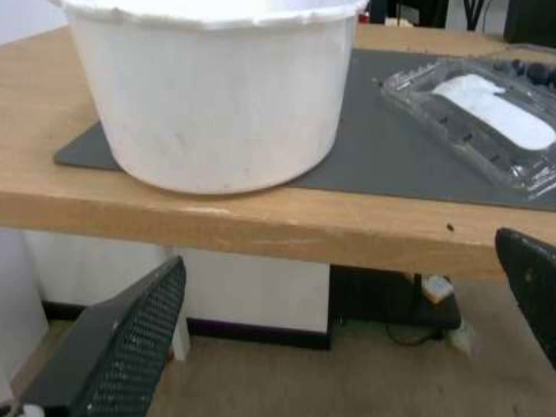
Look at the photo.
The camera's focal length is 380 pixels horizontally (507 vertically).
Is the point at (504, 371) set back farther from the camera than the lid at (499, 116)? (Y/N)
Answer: Y
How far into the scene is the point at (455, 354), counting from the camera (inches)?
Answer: 44.5 in or so.
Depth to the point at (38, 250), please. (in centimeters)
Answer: That's 122.6 cm.
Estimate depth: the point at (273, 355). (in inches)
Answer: The depth is 45.4 in.
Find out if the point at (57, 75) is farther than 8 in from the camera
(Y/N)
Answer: Y
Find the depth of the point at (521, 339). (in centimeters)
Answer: That's 117.2 cm.
